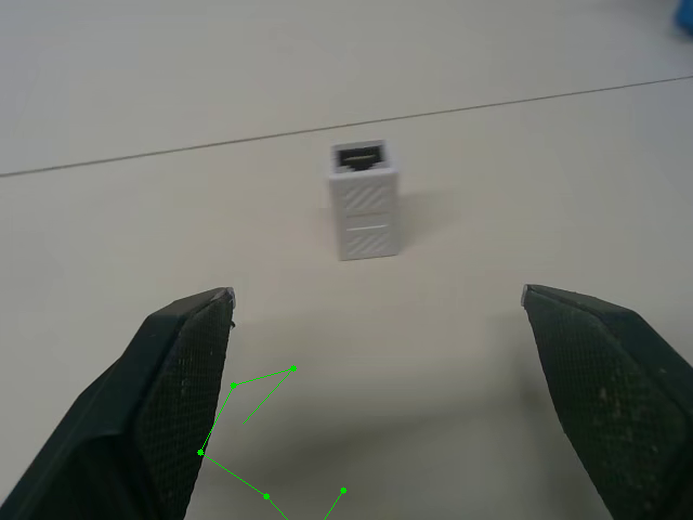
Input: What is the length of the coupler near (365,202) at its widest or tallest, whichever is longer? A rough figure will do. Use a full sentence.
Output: Along its longest axis, the coupler near (365,202) measures 4 centimetres.
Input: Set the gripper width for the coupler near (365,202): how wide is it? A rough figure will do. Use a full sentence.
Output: Measured across, the coupler near (365,202) comes to 2 centimetres.
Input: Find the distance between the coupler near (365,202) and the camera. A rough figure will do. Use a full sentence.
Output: The camera sees the coupler near (365,202) at a depth of 13 centimetres.
